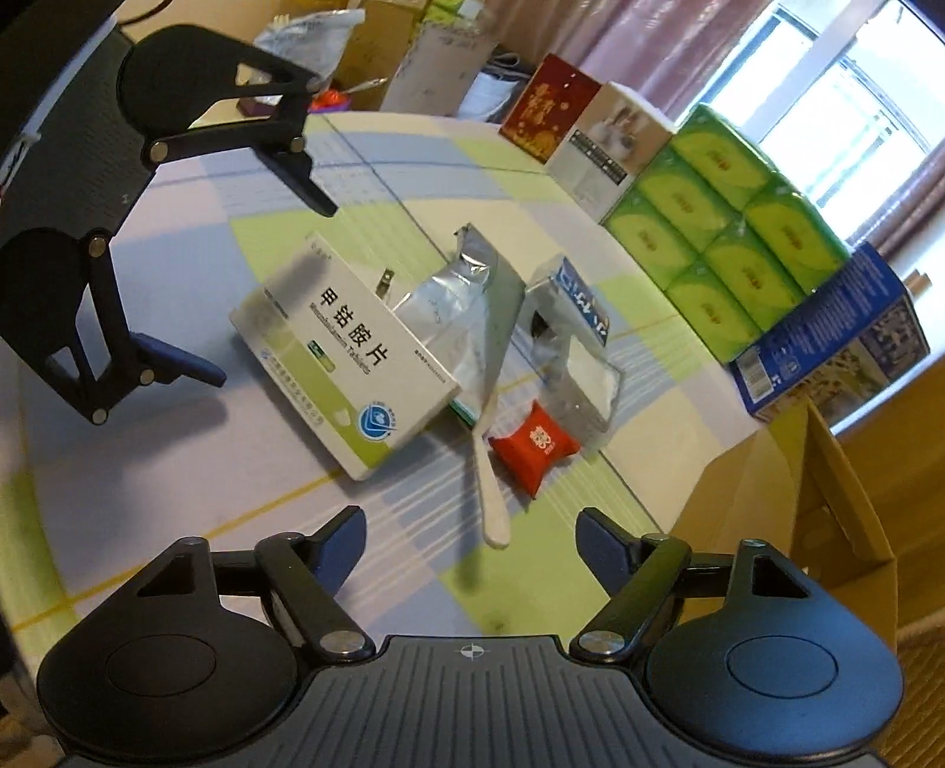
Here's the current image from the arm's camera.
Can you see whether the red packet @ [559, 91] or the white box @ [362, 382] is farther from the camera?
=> the red packet
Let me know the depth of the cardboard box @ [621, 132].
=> approx. 49 centimeters
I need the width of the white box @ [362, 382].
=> approx. 7 centimeters
